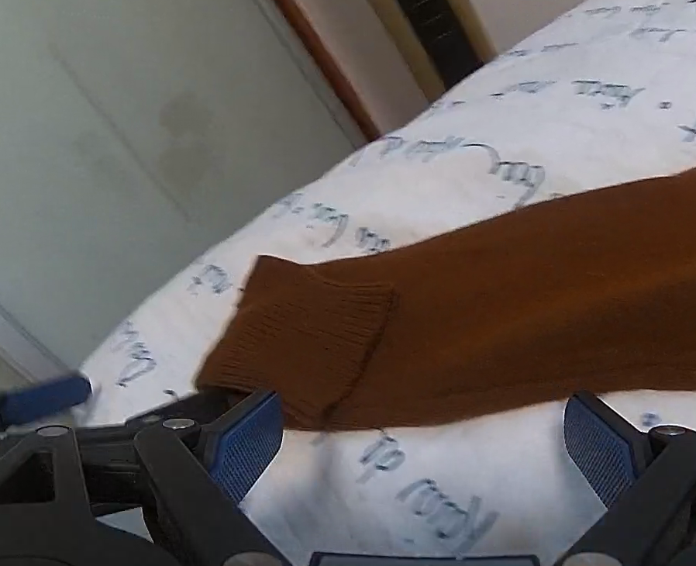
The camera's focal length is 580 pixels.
Operator: Looking at this photo, is point [497, 69] farther from the camera than point [542, 238]? Yes or no?
Robot: Yes
Operator: What margin of depth does point [298, 377] have over point [91, 459]?
Robot: 0.160 m
Operator: Tell me the distance between the camera and point [600, 226].
Robot: 0.219 m
Operator: is point [489, 239] closer than 0.35 m to the camera
Yes or no?
Robot: Yes
Operator: What's the range from the camera to point [263, 436]?
Robot: 0.125 m
Operator: Using depth, how far is point [600, 226] from point [542, 238]?
Robot: 0.026 m
